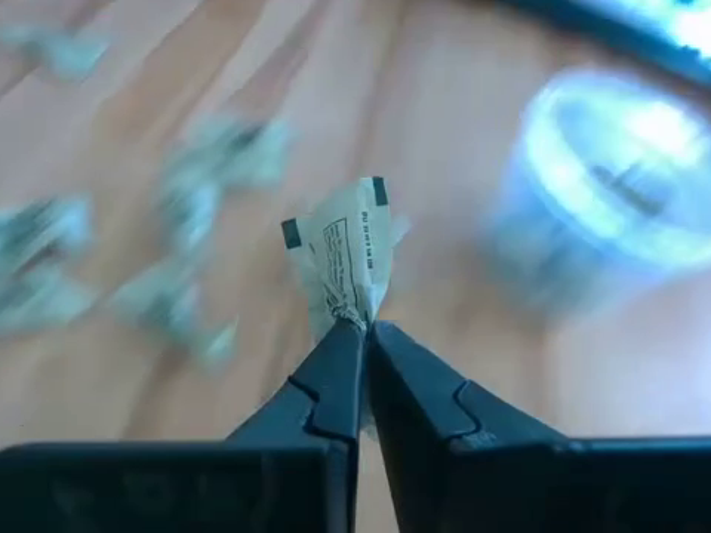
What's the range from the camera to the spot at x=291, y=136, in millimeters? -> 281 millimeters, roughly.
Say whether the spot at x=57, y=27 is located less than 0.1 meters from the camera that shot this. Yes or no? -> no
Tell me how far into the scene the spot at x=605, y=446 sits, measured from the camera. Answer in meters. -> Approximately 0.04 meters.
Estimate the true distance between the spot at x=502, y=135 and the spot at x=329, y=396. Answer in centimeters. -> That's roughly 32 centimeters.
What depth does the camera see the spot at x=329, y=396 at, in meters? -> Close to 0.07 meters.
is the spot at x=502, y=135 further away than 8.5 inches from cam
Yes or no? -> yes
